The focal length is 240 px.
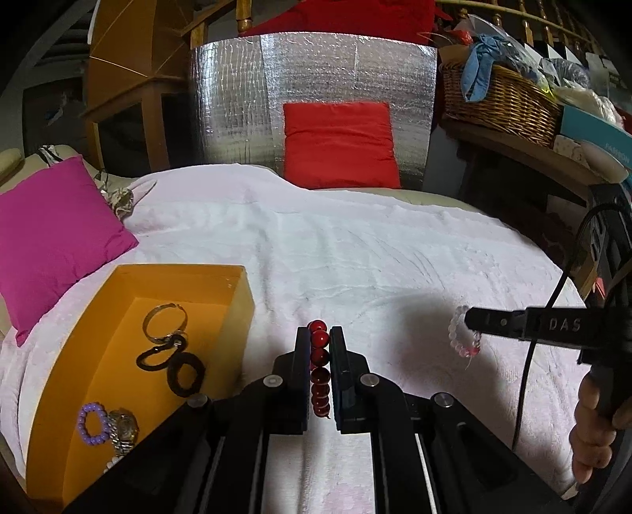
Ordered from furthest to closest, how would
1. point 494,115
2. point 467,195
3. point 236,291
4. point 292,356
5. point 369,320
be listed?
point 467,195 → point 494,115 → point 369,320 → point 236,291 → point 292,356

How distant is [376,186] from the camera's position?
29.52 inches

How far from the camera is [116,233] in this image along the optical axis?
39.7cm

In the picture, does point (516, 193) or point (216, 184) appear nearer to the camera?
point (216, 184)

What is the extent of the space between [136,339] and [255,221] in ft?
1.031

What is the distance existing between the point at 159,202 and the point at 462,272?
67.5cm

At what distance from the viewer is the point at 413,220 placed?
0.468m

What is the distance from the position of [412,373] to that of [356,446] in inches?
3.50

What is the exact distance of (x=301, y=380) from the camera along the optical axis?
0.259ft

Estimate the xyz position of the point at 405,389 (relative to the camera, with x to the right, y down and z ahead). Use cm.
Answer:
(8.3, 10.8, 19.5)

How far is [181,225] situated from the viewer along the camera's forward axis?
19.80 inches

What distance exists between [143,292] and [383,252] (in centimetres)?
36.4

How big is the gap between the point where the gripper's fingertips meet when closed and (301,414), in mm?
64

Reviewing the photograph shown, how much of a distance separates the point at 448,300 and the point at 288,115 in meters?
0.848

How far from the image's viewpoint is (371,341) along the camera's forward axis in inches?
9.45

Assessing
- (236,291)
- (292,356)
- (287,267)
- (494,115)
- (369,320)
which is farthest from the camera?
(494,115)

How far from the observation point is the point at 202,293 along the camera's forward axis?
0.267 meters

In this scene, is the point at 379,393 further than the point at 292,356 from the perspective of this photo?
No

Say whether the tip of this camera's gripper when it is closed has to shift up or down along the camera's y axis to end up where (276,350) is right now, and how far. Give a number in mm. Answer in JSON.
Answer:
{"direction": "down", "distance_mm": 44}

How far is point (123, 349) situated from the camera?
0.215 meters

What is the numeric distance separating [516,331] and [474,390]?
9.8cm

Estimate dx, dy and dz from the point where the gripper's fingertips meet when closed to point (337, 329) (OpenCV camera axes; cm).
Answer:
(1.1, -0.7, -1.4)

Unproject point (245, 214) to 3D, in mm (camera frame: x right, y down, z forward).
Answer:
(-149, -121, 492)

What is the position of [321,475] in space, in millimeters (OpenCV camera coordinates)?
(5, 156, 138)

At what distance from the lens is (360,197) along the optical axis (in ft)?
1.883

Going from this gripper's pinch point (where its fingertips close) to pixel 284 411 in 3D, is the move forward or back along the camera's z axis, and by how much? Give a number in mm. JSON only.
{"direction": "back", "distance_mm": 61}

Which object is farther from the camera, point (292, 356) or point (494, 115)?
point (494, 115)
